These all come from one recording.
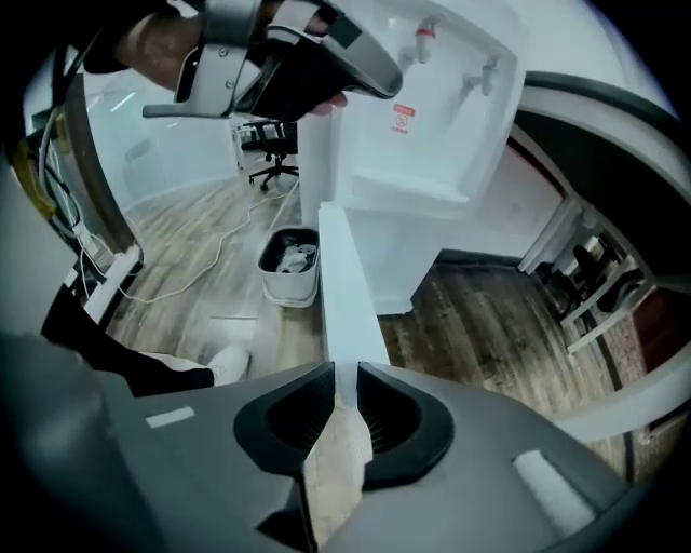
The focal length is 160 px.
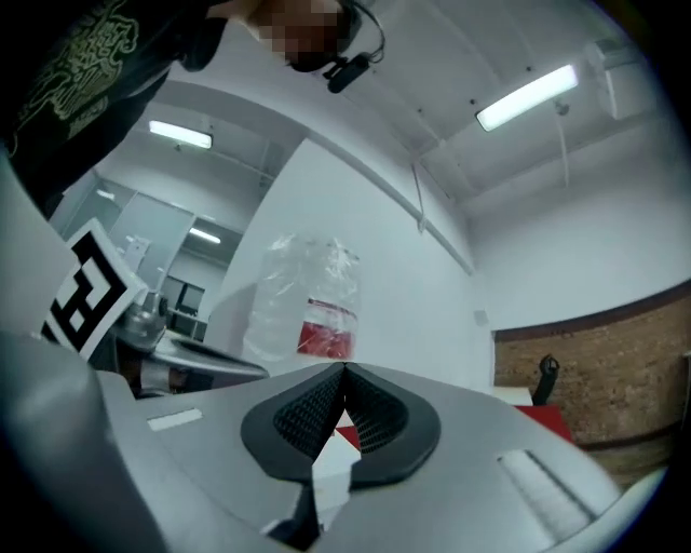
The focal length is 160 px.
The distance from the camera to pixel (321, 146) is 790 mm.
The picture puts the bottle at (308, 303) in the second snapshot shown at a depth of 289 mm.
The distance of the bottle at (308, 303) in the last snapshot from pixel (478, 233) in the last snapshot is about 2391 mm.
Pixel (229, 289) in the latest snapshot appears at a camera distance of 423 mm.
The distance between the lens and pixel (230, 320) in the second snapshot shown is 405 mm.
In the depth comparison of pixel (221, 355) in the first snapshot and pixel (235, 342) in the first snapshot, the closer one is pixel (221, 355) in the first snapshot.
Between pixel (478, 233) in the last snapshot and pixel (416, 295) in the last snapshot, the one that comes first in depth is pixel (416, 295) in the last snapshot.
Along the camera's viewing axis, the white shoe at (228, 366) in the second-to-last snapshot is 387 mm out.
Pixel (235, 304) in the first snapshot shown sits 570 mm from the camera.
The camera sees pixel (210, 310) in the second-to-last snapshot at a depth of 538 mm.
